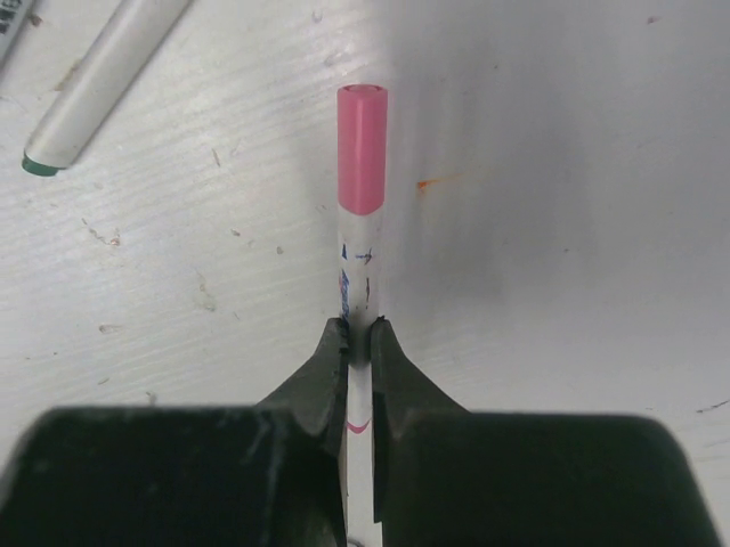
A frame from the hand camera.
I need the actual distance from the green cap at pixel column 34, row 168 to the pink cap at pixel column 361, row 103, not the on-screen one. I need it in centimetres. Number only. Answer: 11.7
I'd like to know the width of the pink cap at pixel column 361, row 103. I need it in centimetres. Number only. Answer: 1.1
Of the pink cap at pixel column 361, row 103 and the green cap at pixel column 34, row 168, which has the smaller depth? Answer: pink cap
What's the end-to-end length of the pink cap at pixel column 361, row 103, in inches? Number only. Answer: 1.2
